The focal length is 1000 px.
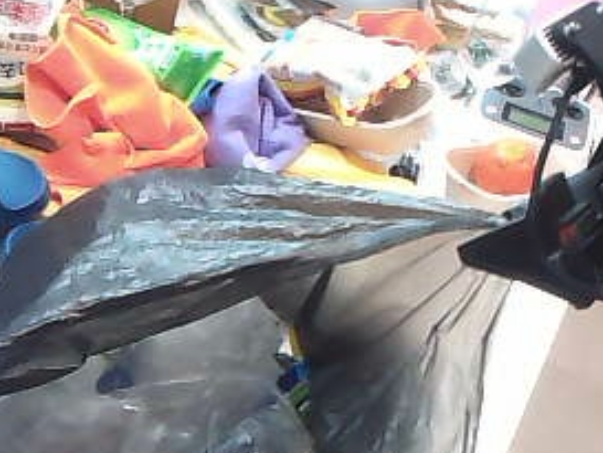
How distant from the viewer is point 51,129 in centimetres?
96.1

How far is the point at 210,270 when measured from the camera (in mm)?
507

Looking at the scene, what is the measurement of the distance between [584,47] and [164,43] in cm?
68.6

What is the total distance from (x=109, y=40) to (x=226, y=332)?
510mm

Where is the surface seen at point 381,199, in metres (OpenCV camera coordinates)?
(0.045, -0.015, 0.566)

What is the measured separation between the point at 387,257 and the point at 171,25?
2.342 ft

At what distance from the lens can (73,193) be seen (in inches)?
37.97

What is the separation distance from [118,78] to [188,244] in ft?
1.642

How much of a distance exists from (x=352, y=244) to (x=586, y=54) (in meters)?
0.162

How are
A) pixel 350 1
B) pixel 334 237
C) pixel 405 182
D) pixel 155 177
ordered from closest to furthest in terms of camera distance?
pixel 334 237 < pixel 155 177 < pixel 405 182 < pixel 350 1

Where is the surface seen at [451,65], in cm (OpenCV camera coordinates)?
(20.2, -21.9, 133.5)

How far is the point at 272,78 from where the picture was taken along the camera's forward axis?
3.635ft

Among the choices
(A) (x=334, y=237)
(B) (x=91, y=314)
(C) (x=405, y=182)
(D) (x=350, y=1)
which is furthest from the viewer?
(D) (x=350, y=1)

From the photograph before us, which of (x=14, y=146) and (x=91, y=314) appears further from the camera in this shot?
(x=14, y=146)

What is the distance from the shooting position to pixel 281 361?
0.615 meters

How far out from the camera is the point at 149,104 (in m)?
1.002

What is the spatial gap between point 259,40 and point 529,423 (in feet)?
3.505

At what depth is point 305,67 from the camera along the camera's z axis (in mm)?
1092

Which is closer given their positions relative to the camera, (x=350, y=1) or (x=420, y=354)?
(x=420, y=354)

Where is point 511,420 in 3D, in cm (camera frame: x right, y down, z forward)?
(18.6, 17.4, 88.7)

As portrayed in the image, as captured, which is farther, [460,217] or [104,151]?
[104,151]

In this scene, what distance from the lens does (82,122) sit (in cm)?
97.8

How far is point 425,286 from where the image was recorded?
571mm
